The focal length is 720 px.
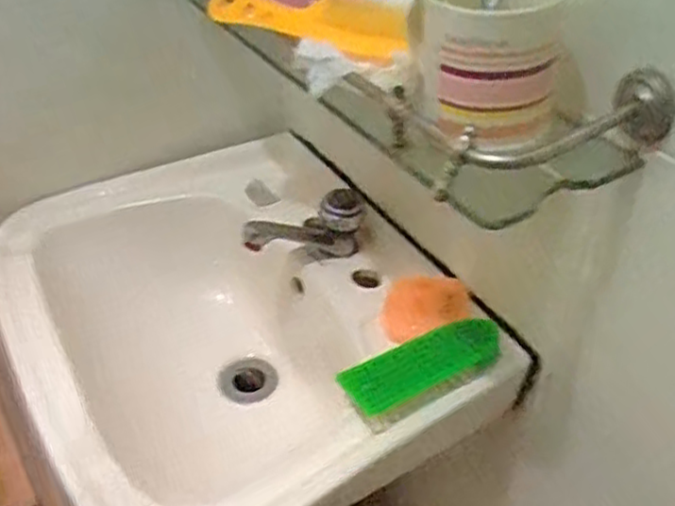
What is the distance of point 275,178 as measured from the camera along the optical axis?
2.835 ft

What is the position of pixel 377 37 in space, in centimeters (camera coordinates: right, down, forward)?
(2.9, -16.0, 53.3)

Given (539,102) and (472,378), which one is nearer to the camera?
(539,102)

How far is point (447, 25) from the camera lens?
1.328 ft

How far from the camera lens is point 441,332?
59.5 centimetres

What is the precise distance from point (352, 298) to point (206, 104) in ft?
1.478

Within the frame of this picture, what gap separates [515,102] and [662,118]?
8.7 cm

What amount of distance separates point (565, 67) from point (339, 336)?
1.335 ft

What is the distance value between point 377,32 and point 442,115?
0.118m

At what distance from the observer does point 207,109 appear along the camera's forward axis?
3.421ft

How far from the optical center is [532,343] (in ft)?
1.982

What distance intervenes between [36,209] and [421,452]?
1.698ft

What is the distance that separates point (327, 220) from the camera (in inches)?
27.59

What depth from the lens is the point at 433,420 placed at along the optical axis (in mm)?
548

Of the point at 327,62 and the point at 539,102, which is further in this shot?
the point at 327,62

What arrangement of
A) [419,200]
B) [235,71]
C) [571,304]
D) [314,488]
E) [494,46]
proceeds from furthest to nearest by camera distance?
1. [235,71]
2. [419,200]
3. [571,304]
4. [314,488]
5. [494,46]

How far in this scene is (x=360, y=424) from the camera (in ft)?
1.805

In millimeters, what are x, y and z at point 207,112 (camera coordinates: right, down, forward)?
(-192, -206, 1051)

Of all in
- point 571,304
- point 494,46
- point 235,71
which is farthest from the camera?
point 235,71

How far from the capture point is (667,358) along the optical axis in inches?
40.12

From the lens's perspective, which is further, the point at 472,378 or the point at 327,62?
the point at 472,378

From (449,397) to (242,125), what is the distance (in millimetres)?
649

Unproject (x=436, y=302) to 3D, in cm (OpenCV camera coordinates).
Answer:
(8.5, 4.3, 61.7)
